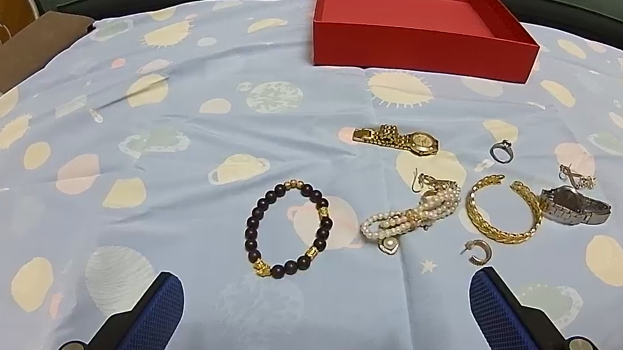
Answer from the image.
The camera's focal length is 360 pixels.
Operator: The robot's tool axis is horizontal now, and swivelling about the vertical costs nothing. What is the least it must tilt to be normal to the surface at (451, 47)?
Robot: around 1 deg
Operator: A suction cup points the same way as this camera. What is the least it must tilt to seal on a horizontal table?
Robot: around 41 deg
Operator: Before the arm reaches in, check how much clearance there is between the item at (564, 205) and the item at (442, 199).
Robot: around 2.6 in
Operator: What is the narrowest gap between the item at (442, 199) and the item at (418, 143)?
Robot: around 1.0 in
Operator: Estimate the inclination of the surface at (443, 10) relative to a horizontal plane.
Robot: around 2 deg
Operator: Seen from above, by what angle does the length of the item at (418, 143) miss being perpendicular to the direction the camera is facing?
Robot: around 17 deg
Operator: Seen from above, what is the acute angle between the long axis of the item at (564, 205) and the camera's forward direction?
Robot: around 79 deg
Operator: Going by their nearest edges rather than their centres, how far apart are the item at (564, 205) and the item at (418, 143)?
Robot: around 3.5 in
